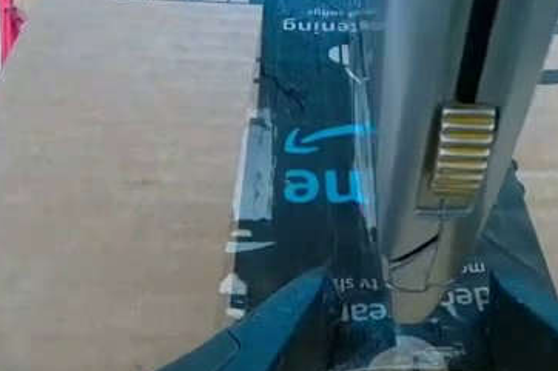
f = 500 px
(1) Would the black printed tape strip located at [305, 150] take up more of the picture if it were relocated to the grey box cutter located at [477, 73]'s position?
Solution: yes
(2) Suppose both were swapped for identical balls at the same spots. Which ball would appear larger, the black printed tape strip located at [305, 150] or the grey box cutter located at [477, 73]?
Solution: the grey box cutter
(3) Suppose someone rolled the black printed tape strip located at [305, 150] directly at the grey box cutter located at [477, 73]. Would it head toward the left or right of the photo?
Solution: right
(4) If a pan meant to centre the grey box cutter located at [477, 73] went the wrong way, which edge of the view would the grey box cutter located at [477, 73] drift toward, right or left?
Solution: right
